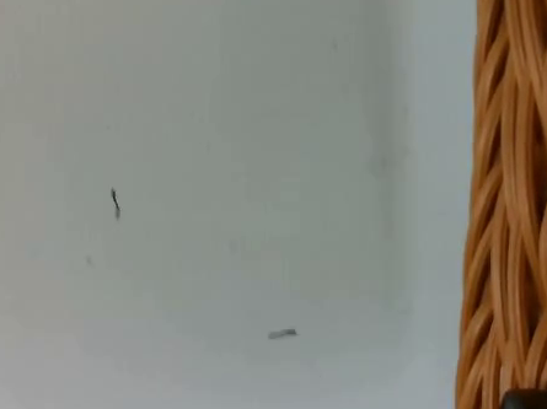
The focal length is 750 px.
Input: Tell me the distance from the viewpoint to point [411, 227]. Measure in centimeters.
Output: Roughly 37.6 cm
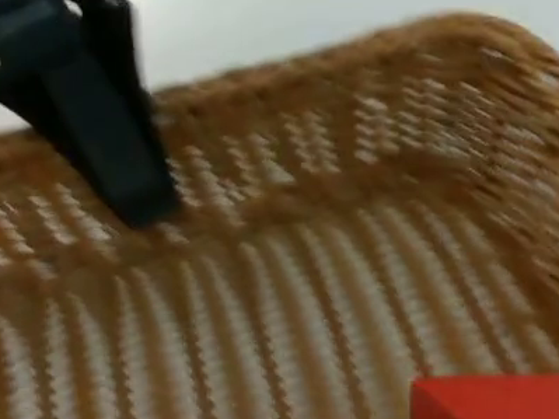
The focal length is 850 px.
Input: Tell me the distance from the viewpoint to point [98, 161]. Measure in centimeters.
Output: Roughly 29.4 cm
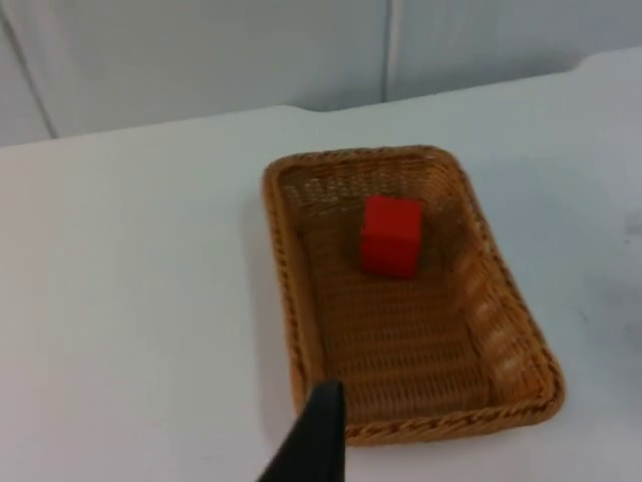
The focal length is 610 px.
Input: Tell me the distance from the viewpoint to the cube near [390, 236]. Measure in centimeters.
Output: Roughly 50.7 cm
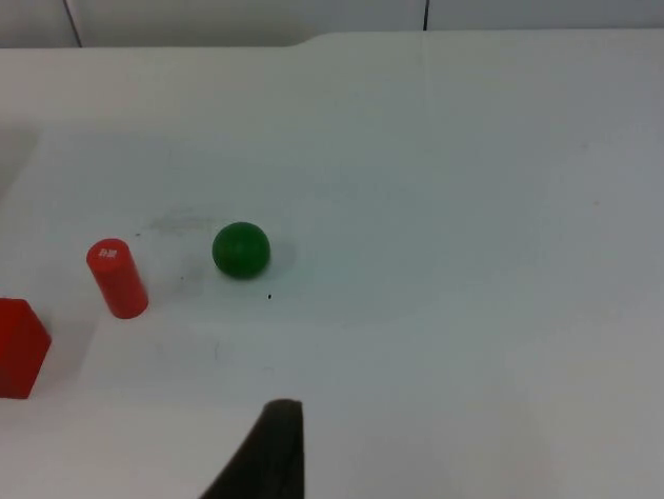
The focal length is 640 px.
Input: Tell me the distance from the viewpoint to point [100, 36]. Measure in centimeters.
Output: Roughly 74.5 cm
